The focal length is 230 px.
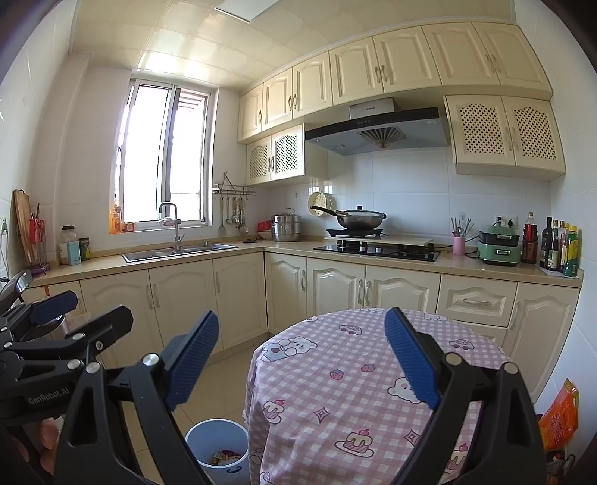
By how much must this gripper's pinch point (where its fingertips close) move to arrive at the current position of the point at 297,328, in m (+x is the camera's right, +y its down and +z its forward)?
(-0.013, 0.171, 0.451)

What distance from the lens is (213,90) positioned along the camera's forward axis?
1770 mm

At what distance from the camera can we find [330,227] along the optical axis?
1954mm

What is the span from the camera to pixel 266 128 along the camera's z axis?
1750 mm

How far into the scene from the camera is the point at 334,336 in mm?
539

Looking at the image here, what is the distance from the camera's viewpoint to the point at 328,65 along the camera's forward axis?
1269mm

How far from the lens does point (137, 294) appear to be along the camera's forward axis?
0.995m

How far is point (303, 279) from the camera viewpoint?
4.831 feet

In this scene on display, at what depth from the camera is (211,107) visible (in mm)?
1814

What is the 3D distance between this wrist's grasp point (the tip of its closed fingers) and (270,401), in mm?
284

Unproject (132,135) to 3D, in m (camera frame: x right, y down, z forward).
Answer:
(-1.406, -0.944, 1.353)

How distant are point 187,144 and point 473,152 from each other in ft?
7.304

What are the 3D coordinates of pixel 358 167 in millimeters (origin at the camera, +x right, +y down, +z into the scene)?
(450, -658, 1728)

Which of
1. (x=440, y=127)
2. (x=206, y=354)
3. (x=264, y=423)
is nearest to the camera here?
(x=206, y=354)

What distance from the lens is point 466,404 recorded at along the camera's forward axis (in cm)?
4.8

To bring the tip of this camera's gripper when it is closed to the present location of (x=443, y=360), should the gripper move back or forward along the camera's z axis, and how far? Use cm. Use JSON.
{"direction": "back", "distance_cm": 5.8}

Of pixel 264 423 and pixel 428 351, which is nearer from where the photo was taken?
pixel 428 351

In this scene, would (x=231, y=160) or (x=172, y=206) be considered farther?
(x=231, y=160)

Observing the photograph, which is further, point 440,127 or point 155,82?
point 155,82

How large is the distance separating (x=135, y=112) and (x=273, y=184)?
1.520m

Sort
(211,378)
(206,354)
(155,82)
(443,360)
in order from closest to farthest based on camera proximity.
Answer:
(443,360)
(206,354)
(211,378)
(155,82)

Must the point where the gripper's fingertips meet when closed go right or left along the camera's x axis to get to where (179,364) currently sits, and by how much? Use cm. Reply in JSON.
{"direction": "left", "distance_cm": 5.0}

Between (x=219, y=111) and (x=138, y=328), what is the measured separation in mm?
1943

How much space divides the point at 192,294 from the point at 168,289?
0.166 meters

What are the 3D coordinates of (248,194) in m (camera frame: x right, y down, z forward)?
(-0.529, -0.547, 2.197)

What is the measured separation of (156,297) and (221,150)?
145.6cm

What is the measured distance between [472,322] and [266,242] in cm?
163.2
